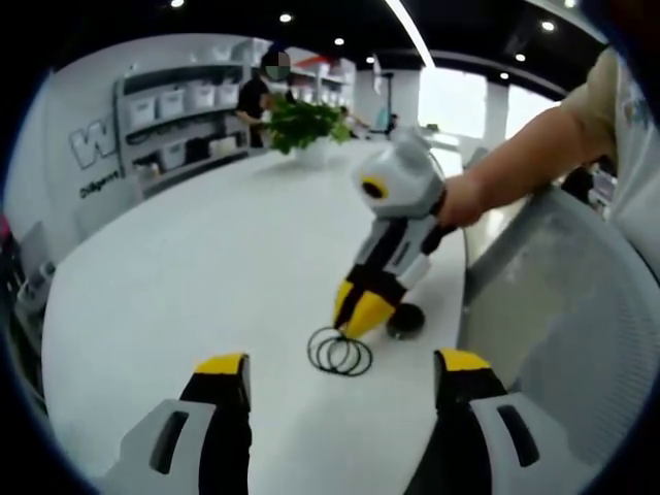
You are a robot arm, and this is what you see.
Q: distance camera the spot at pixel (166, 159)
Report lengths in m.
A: 1.549 m
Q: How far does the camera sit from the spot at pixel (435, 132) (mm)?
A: 3711 mm
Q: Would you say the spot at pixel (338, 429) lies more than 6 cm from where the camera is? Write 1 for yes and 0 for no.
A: 1
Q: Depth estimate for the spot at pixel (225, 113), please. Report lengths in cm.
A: 212.4 cm
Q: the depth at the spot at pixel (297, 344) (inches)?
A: 8.5 in
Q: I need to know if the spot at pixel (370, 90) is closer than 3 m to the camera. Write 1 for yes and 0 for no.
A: 0
